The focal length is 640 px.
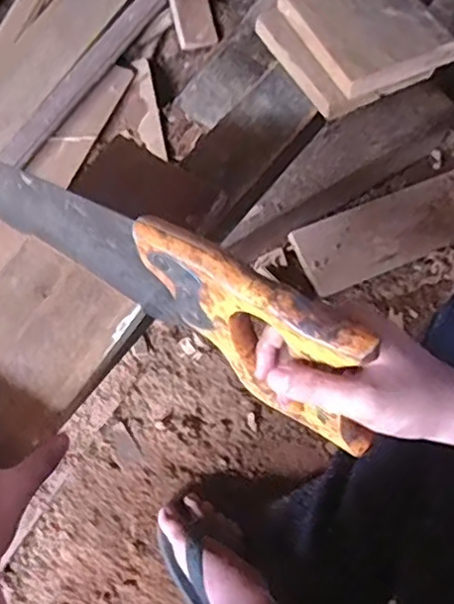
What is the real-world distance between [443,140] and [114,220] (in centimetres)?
69.4

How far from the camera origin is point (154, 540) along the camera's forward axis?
0.730 meters

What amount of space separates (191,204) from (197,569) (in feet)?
1.257

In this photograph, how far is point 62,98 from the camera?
94.9 cm

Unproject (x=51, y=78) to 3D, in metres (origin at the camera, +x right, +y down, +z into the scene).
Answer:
(-0.273, -0.344, 1.008)

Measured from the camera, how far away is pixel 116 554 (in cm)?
71.9

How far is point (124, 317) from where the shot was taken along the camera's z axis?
0.502 meters

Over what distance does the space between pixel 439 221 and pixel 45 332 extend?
2.018 feet

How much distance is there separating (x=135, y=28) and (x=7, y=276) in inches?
27.20

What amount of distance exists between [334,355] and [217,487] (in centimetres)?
42.4

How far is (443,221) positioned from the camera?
916 mm

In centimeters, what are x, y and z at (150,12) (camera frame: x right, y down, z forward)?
(-12.8, -47.0, 108.6)

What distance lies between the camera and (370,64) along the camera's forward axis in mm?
592

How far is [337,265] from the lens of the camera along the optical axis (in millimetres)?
872

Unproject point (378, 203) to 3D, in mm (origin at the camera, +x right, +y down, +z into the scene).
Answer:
(205, -133, 914)

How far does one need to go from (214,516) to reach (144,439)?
13.2 cm

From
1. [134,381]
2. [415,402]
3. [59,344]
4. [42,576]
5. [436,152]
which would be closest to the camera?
[415,402]

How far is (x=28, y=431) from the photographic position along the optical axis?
1.499 ft

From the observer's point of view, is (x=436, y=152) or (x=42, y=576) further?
(x=436, y=152)

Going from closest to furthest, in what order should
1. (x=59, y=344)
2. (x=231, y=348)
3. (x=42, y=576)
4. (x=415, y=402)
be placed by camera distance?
1. (x=415, y=402)
2. (x=231, y=348)
3. (x=59, y=344)
4. (x=42, y=576)

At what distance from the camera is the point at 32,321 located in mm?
500

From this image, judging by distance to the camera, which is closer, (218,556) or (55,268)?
(55,268)

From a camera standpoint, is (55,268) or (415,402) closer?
(415,402)
